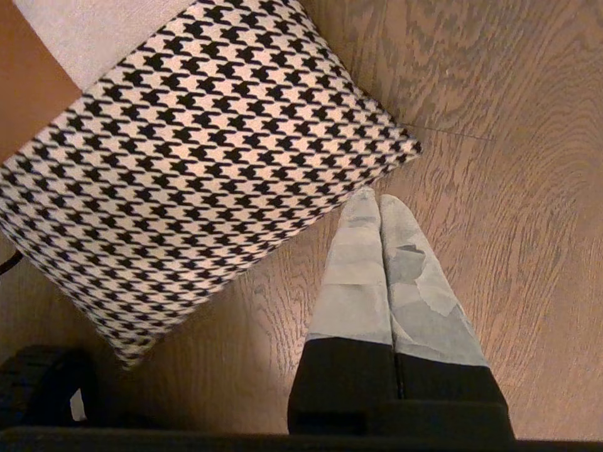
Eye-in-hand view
Out of pixel <8, 271> and pixel <486, 171>, closest to the camera is pixel <486, 171>.
Comparing how far pixel <314, 253> and pixel <75, 274> are from the camera, the farther is pixel <314, 253>.
From the camera's viewpoint, the closer of pixel <600, 75> and pixel <267, 80> is pixel <267, 80>.
In this image, the depth of pixel <597, 420> is roughly 58 cm.
